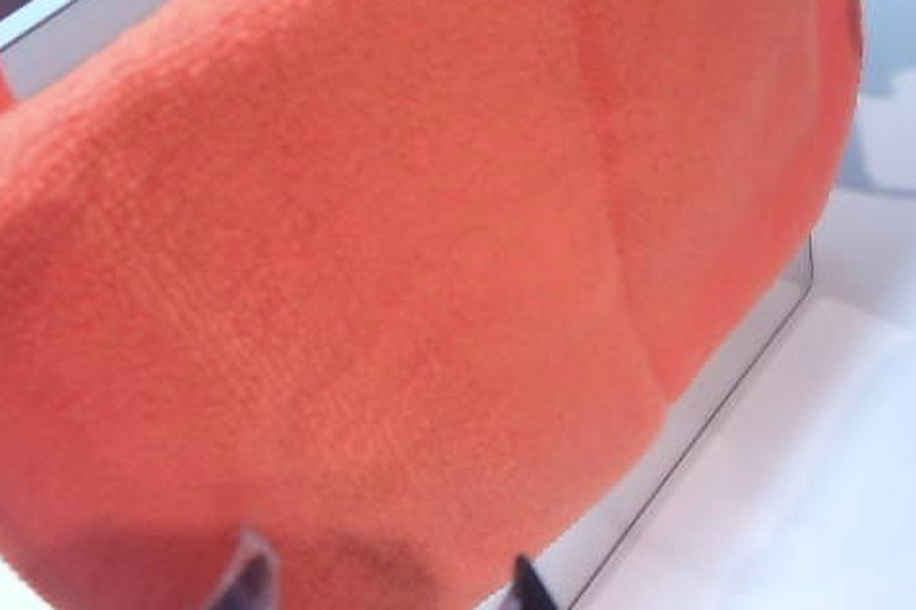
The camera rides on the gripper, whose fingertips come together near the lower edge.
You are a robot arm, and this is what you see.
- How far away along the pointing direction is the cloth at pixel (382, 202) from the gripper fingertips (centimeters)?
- approx. 6.7 cm
